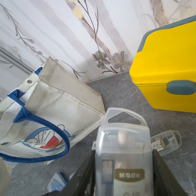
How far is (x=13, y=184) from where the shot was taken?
0.62m

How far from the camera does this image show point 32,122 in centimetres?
30.9

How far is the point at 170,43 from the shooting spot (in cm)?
19.9

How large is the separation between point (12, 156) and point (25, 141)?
4.02 inches

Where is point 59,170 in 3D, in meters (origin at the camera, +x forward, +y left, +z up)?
(0.454, 0.134, -0.249)

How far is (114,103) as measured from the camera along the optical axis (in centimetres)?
43.9

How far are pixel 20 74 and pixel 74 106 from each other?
617mm

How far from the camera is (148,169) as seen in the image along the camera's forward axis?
7.0 centimetres

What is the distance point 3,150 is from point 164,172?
1.367ft

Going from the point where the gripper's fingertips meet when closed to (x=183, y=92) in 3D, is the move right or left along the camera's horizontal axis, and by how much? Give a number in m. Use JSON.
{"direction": "right", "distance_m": 0.128}

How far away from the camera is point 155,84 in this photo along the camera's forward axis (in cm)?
19.6

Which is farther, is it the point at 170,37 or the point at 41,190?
the point at 41,190

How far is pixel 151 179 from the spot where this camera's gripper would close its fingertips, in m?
0.04

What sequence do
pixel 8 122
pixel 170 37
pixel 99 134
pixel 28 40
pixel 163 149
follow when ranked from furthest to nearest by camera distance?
pixel 28 40 > pixel 8 122 > pixel 163 149 > pixel 170 37 > pixel 99 134

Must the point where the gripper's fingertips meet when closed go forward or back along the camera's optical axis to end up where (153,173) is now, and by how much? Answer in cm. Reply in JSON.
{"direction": "back", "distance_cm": 3.1}

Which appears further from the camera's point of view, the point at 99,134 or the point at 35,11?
the point at 35,11

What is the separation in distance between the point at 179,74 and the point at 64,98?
0.29 m

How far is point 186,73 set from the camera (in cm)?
14.8

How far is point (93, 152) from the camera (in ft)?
0.30

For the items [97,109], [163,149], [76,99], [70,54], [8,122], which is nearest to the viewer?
[163,149]

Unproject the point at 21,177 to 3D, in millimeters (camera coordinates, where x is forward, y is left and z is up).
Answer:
(601, 336, -339)

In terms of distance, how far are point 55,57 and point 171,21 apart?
1.899 feet

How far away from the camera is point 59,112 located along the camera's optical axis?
0.35 m

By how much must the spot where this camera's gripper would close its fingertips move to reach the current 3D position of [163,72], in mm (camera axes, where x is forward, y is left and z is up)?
(82, -95, 90)

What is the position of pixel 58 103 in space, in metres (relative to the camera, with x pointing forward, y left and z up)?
(0.336, 0.103, -0.013)

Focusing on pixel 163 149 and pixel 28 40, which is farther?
pixel 28 40

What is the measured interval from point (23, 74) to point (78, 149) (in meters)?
0.62
